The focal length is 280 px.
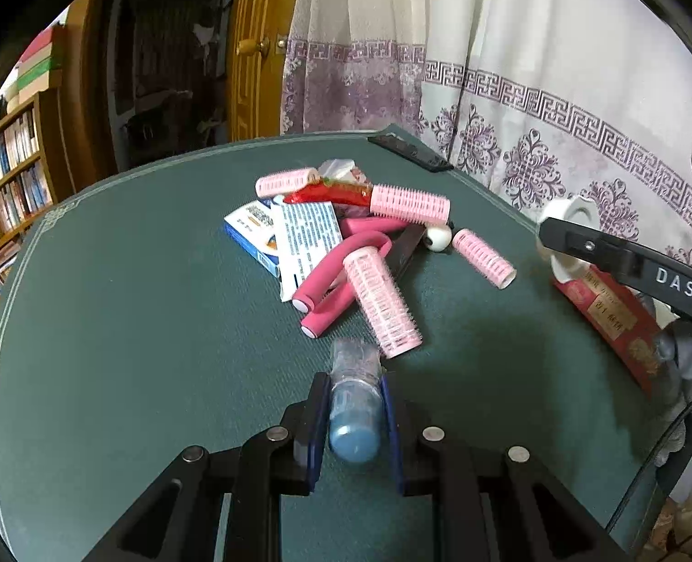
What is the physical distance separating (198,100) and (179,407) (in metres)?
3.403

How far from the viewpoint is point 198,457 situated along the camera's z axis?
60mm

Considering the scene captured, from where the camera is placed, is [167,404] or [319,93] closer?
[167,404]

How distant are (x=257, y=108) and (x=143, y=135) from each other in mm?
2453

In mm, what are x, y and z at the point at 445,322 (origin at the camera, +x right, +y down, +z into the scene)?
(77, 31, 207)

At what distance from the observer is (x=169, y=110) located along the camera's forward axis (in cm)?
208.6

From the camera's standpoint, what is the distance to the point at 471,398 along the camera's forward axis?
0.161 meters

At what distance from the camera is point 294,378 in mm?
161

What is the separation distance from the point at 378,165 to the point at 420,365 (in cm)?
34.4

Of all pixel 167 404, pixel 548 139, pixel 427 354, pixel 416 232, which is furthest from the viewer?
pixel 548 139

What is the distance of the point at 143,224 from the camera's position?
254 millimetres

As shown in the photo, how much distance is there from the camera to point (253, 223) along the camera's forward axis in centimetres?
23.6

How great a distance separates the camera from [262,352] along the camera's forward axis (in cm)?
17.1

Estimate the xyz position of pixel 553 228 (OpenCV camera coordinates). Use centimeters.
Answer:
(11.9, -3.4, 12.9)

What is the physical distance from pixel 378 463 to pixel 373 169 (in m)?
0.387

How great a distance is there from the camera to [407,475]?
60 millimetres

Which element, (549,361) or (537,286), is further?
(537,286)

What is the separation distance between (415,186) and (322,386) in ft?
1.147

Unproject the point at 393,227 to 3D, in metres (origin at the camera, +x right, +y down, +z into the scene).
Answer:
(0.044, -0.050, 0.255)

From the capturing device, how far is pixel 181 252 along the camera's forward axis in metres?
0.229

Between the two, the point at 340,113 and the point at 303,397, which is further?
the point at 340,113

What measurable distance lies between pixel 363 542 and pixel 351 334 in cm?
13.3

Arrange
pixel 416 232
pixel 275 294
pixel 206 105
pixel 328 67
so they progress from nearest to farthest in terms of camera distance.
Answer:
pixel 275 294
pixel 416 232
pixel 328 67
pixel 206 105
